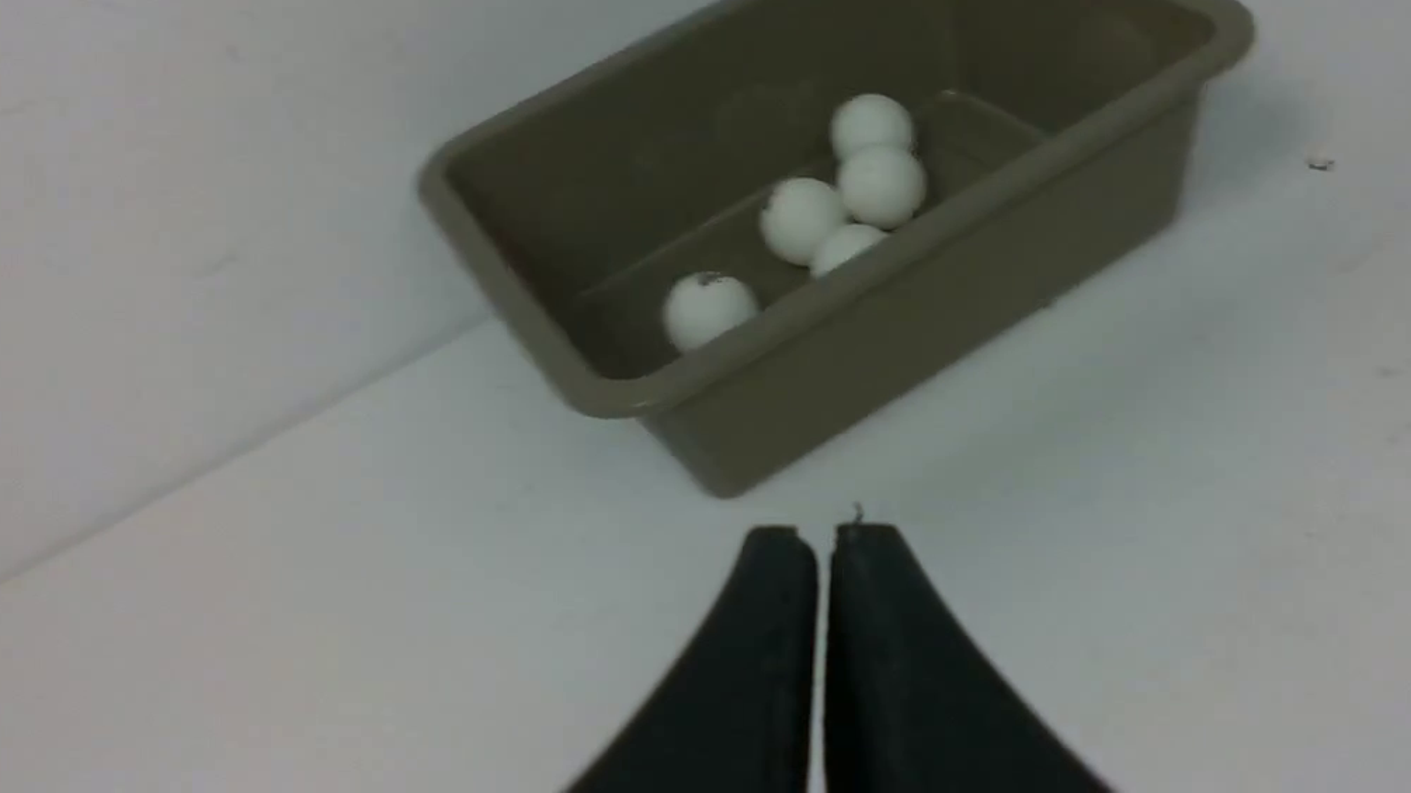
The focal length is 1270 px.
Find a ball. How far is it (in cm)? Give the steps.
Pixel: (803, 212)
Edges: (769, 250), (828, 184)
Apparent size = √((828 − 769)² + (250 − 184)²) = 89 px
Physical size ≈ 4.0 cm
Depth = focal length × physical size / apparent size = 1270 × 4.0 / 89 = 57.1 cm
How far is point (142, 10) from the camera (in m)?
0.488
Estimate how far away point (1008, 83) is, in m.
0.632
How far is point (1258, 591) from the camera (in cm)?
40.1
